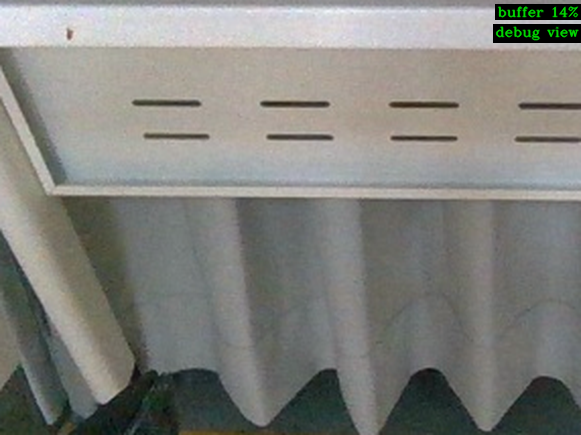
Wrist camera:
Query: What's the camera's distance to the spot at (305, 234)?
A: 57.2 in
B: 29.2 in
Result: B: 29.2 in
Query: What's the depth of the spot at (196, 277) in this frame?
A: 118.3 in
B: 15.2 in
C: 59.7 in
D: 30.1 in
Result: D: 30.1 in
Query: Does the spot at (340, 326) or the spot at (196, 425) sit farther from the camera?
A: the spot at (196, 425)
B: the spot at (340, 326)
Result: A: the spot at (196, 425)
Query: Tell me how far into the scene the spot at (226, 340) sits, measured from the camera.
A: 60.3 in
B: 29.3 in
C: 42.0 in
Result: B: 29.3 in
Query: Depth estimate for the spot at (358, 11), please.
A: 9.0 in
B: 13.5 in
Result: B: 13.5 in
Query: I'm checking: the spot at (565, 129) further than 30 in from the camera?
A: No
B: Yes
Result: A: No
